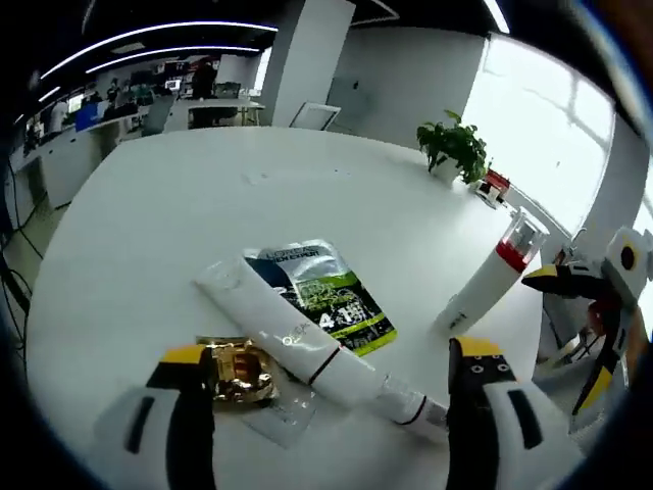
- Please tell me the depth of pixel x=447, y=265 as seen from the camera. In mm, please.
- That's 330 mm.
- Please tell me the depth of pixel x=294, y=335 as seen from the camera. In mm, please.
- That's 153 mm.
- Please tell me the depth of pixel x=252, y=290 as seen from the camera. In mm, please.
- That's 184 mm.
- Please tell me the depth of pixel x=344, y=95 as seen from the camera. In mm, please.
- That's 2871 mm.
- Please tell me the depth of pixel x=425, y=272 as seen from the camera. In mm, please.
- That's 302 mm.
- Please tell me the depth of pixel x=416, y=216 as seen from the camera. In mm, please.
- That's 449 mm.
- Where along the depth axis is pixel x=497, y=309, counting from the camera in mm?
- Roughly 269 mm from the viewpoint.
